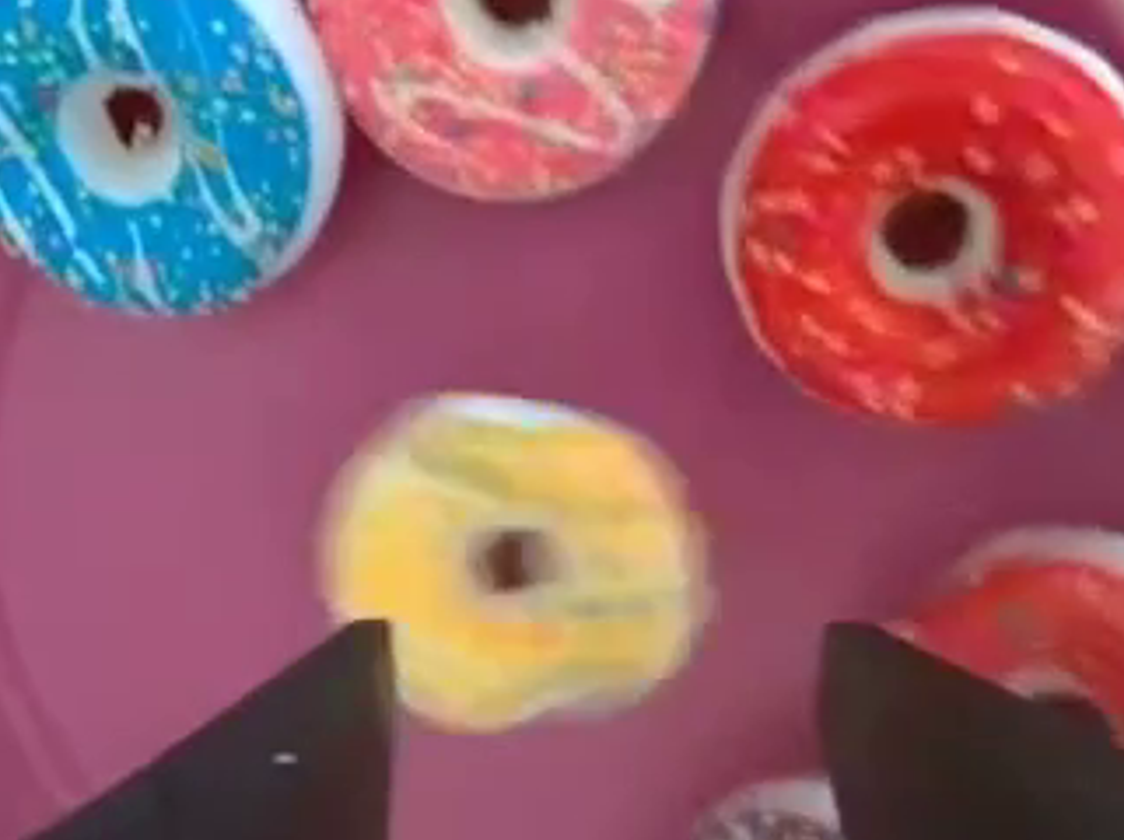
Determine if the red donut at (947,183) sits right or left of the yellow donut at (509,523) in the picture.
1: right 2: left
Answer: 1
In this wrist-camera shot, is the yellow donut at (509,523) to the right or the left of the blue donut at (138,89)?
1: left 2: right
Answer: 2
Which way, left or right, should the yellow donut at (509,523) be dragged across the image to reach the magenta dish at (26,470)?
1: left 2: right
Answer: 1
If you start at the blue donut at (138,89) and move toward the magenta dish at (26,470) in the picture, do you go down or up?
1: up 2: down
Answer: 2
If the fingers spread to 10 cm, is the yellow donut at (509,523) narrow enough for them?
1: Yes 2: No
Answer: 1
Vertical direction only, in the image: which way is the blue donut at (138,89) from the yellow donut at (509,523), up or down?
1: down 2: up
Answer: 2
